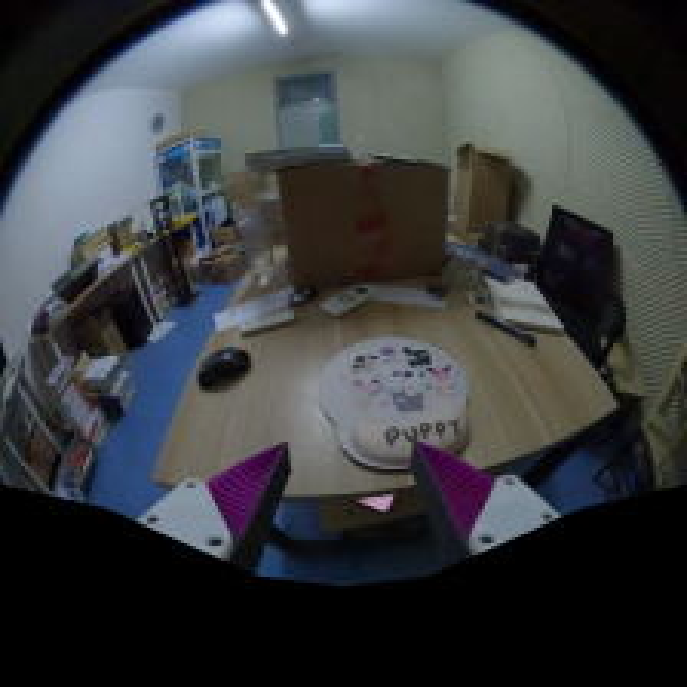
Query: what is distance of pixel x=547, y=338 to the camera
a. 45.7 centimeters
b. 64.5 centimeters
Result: a
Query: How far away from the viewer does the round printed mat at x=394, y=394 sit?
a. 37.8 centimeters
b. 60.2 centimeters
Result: a
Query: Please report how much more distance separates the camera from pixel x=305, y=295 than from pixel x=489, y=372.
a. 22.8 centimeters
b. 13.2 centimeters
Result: a
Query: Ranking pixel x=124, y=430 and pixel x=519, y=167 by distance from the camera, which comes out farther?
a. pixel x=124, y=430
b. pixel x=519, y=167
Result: b
